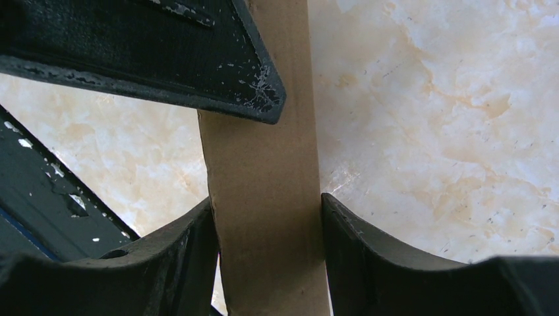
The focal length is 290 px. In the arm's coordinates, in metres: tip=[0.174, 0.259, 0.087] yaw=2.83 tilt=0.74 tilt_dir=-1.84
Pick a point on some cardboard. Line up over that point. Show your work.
Cardboard: at (261, 156)
Where the gripper would land: (272, 199)
Gap right in the picture ≈ -0.003 m
Gap up in the picture ≈ 0.025 m
Picture right, in the arm's axes = (cos(yaw), sin(yaw)) = (cos(2.83), sin(2.83)) = (-0.952, 0.307)
Picture up, in the arm's axes = (-sin(yaw), cos(yaw)) = (-0.307, -0.952)
Move = gap right × picture right + gap up × picture up = -0.003 × (-0.952, 0.307) + 0.025 × (-0.307, -0.952) = (-0.005, -0.025) m
New position = tip + move = (0.174, 0.259) + (-0.005, -0.025) = (0.169, 0.234) m
Distance to move = √((-0.005)² + (-0.025)²) = 0.025 m
Lined up before the move (within 0.02 m)? 0.025 ≥ 0.02, so no
